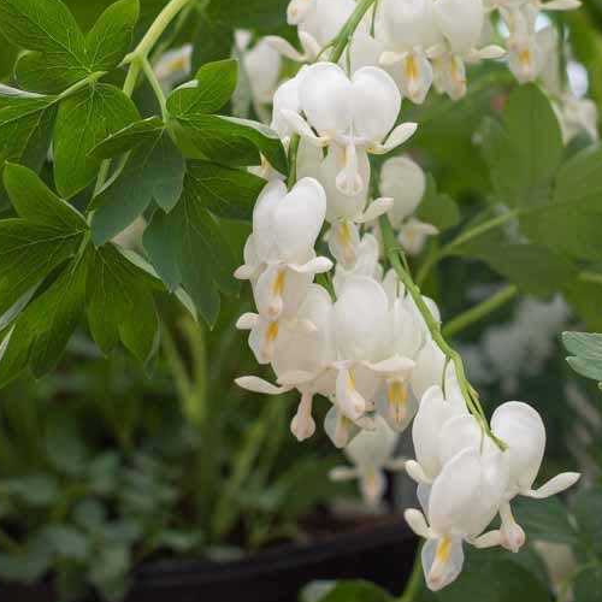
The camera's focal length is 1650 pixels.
Question: Can you tell how far the hanging flower cluster is from the camera?
a) 37cm
b) 18cm
Answer: a

Question: Can you tell how far the spot at pixel (585,456) is from the camera?
a) 69cm
b) 190cm
c) 114cm
Answer: a

Question: Can you tell how far the pale green stem seen at (434,326) is from the camera?
a) 77cm
b) 110cm
c) 53cm
d) 37cm
Answer: d

Question: Can you tell how far the spot at pixel (573,249) is from the camera?
a) 47cm
b) 28cm
Answer: a

Question: Can you tell how far the green leaf seen at (600,200) is from the camera?
a) 134cm
b) 27cm
c) 46cm
d) 79cm
Answer: c

Question: Can you tell how far the spot at pixel (82,5) is from the camera?
a) 91cm
b) 173cm
c) 48cm
d) 328cm
Answer: c

Question: Depth estimate for the spot at pixel (49,276), please.
a) 24cm
b) 63cm
c) 39cm
d) 15cm
Answer: c

Question: Between the hanging flower cluster seen at (342,229) and the green leaf seen at (600,200), what's the distance?
a) 12cm
b) 19cm
c) 31cm
Answer: a

